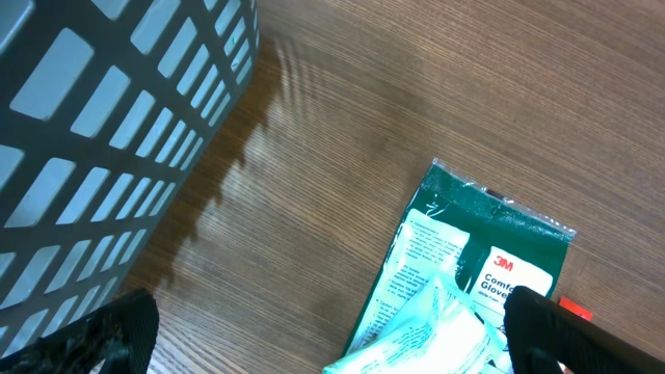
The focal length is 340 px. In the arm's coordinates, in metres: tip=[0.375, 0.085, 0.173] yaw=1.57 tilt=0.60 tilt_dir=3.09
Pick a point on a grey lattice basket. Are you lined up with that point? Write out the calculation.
Grey lattice basket: pixel (126, 71)
Going straight down, the gripper lands at: (324, 260)
Gap right in the image ≈ -0.074 m
Gap up in the image ≈ 0.077 m
Image right, in the arm's axes = (cos(yaw), sin(yaw)) = (cos(1.57), sin(1.57)) = (0.001, 1.000)
Image up, in the arm's axes = (-sin(yaw), cos(yaw)) = (-1.000, 0.001)
Move = gap right × image right + gap up × image up = -0.074 × (0.001, 1.000) + 0.077 × (-1.000, 0.001) = (-0.077, -0.074) m
Target = tip + move = (0.375, 0.085) + (-0.077, -0.074) = (0.298, 0.011) m
Length of the move = √((-0.077)² + (-0.074)²) = 0.107 m
Lined up (within 0.02 m)? 0.107 ≥ 0.02, so no
